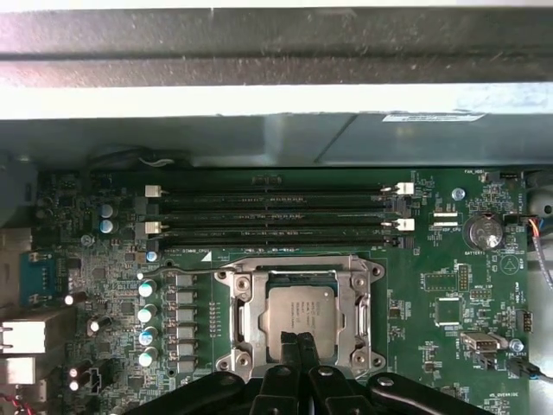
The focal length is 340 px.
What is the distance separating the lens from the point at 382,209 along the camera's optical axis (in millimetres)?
205

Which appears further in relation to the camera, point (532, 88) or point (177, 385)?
point (177, 385)

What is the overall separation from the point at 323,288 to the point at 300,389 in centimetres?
9.8

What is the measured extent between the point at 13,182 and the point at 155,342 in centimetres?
11.6

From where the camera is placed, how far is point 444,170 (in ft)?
0.694

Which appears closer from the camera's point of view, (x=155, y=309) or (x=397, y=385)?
(x=397, y=385)

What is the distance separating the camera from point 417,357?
0.689ft

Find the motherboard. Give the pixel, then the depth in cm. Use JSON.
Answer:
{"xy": [449, 286], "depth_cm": 21.1}

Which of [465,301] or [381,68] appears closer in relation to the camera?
[381,68]

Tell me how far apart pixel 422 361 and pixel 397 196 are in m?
0.105

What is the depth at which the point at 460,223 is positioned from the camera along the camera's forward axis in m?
0.211

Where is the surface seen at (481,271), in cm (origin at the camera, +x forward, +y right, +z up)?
(21.1, 12.8, -3.8)

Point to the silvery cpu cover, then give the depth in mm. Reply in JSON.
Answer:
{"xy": [244, 314], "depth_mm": 201}

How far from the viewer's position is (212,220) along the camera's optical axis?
0.206m

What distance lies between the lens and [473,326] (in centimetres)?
21.1

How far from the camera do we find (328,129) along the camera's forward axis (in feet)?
0.391

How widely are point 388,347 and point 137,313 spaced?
0.155 metres

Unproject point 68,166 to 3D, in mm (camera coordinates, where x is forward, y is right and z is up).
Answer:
(194, -119, 26)

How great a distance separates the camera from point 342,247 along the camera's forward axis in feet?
0.681
